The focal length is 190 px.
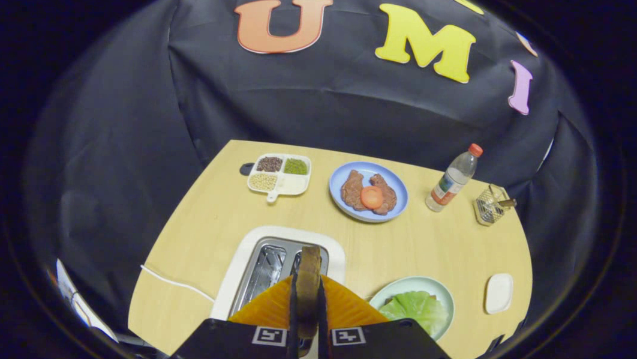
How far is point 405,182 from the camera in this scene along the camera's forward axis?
1.776 ft

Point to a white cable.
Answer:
(173,282)

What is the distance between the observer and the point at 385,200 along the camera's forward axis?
1.485 feet

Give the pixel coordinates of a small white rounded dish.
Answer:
[499,292]

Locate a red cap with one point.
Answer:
(475, 150)

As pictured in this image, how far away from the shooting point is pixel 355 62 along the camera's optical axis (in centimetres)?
49.7

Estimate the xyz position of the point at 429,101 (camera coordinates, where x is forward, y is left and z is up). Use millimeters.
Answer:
(549, -393, 324)

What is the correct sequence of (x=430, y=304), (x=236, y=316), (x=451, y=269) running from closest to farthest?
1. (x=236, y=316)
2. (x=430, y=304)
3. (x=451, y=269)

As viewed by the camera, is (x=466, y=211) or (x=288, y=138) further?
(x=288, y=138)

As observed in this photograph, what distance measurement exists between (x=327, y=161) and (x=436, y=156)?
0.483 m

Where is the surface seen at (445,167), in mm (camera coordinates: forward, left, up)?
(726, -570, 71)

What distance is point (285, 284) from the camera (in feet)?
0.375

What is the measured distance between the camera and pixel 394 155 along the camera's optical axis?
0.720m

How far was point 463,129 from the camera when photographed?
1.918ft

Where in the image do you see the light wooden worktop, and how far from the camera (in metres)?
(203,226), 0.366 metres

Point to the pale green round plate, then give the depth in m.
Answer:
(439,292), 0.260 m

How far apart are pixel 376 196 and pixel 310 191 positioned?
162 millimetres

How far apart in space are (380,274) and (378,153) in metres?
0.530

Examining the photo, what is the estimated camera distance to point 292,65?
51.5 centimetres

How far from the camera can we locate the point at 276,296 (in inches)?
3.80

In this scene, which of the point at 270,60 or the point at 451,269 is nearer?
the point at 451,269

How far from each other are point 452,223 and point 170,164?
3.216ft

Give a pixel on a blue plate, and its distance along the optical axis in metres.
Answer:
[394, 190], 0.494 metres
